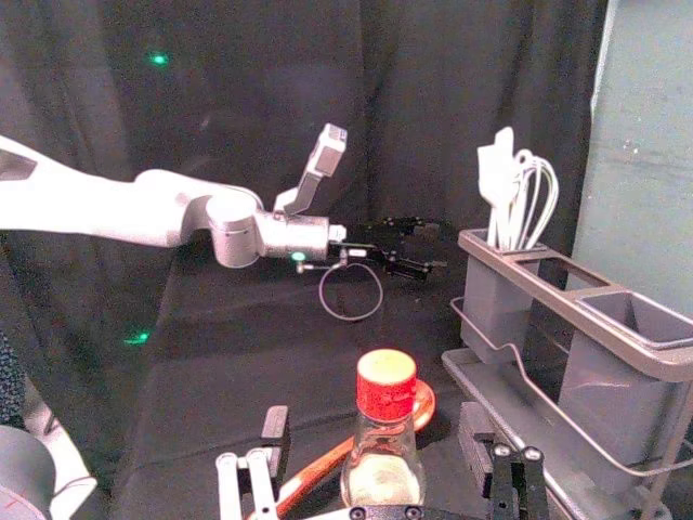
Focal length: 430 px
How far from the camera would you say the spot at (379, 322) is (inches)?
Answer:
approximately 22.9 in
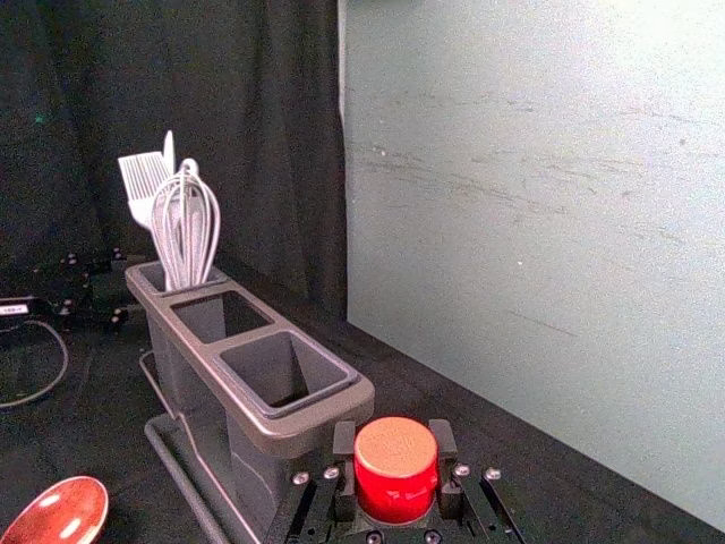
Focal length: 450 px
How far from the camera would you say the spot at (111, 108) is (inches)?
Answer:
approximately 30.0 in
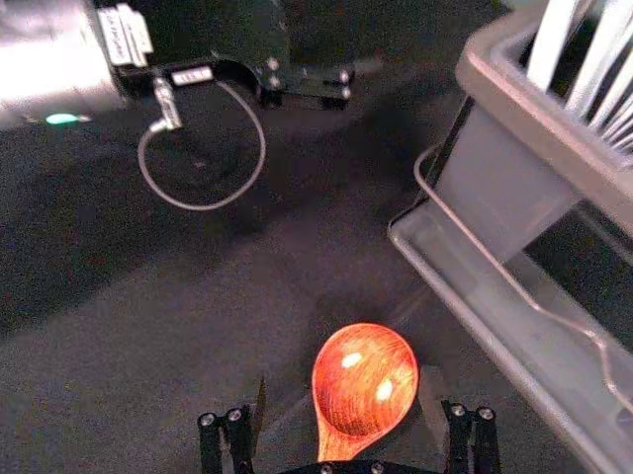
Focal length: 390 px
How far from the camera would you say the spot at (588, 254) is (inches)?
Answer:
approximately 10.9 in
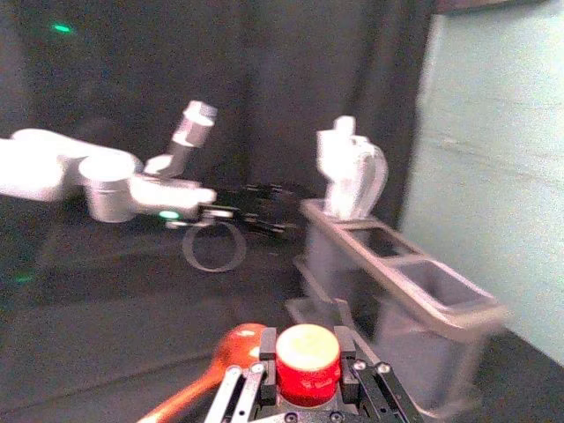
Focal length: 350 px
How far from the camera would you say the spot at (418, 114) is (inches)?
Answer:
approximately 37.3 in
